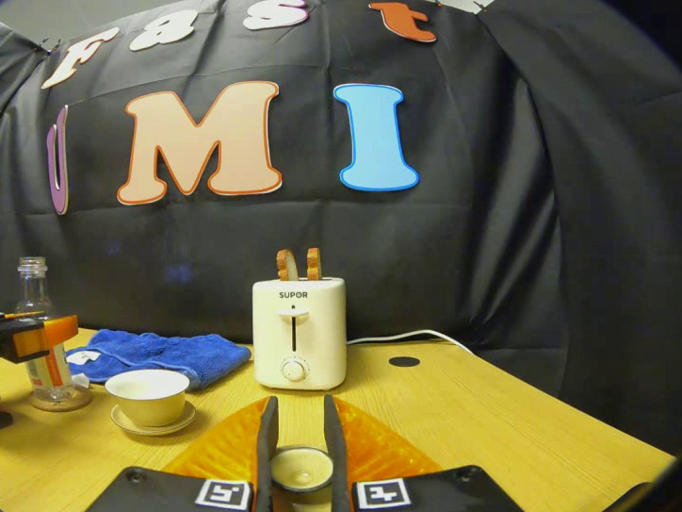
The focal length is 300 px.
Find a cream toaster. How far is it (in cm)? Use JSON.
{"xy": [300, 333], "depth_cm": 37.6}
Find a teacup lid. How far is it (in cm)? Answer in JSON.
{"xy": [300, 468], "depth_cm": 9.8}
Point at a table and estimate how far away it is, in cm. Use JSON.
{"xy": [503, 437], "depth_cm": 20.6}
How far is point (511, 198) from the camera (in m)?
0.539
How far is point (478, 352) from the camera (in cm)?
59.2
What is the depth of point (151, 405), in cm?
22.8
